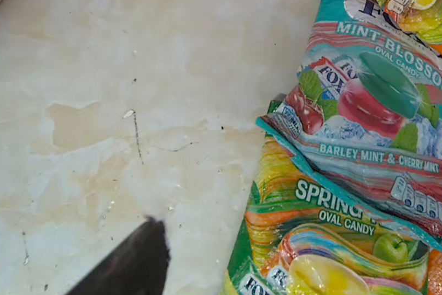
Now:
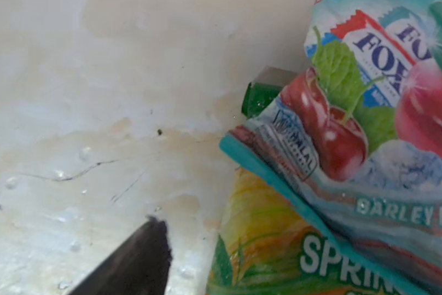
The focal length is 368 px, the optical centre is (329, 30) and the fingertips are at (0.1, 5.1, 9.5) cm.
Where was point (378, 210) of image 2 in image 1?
[330, 150]
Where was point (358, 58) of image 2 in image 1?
[320, 77]
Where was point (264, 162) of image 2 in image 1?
[276, 130]
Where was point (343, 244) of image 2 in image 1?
[314, 171]
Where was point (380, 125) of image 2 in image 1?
[330, 108]
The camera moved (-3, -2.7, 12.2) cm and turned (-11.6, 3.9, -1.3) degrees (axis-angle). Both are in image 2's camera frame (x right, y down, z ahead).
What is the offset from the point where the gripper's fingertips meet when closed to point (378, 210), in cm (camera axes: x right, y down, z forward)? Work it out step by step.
Same point in image 1: (330, 150)
Lens distortion: small
Without the rotation = (330, 150) rotated by (11.6, -3.9, 1.3) degrees = (304, 72)
Parallax in y = 72 − 210 = -138 px
Pixels from centre = 72 − 30 = 42 px
Depth = (focal length × move down − pixels from centre × move ahead) / parallax = (368 × (-2.7) − 42 × 12.2) / (-138) = (-993.6 − 512.4) / (-138) = -1506 / (-138) = 10.9 cm
Right of the camera ≈ 1.4 cm
Down from the camera ≈ 5.0 cm
Offset = (right, down, depth) − fingertips = (1.4, 5.0, 10.9) − (0.1, 5.1, 9.5) = (1.3, -0.1, 1.4) cm
Between the fingers? maybe
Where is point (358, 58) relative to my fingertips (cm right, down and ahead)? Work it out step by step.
Same point in image 1: (320, 77)
Lens distortion: small
Without the rotation = (320, 77) rotated by (11.6, -3.9, 1.3) degrees = (295, 2)
Parallax in x = 295 − 358 = -63 px
Pixels from centre = 295 − 329 = -34 px
Depth = (focal length × move right − pixels from centre × move ahead) / parallax = (368 × (-3) − (-34) × 12.2) / (-63) = (-1104 − (-414.8)) / (-63) = -689.2 / (-63) = 10.9 cm
Right of the camera = (x − centre x) × depth / focal length = (358 − 329) × 10.9 / 368 = 0.9 cm
Down from the camera = (y − centre y) × depth / focal length = (58 − 30) × 10.9 / 368 = 0.8 cm
Offset = (right, down, depth) − fingertips = (0.9, 0.8, 10.9) − (0.1, 5.1, 9.5) = (0.8, -4.3, 1.4) cm
Between the fingers? no
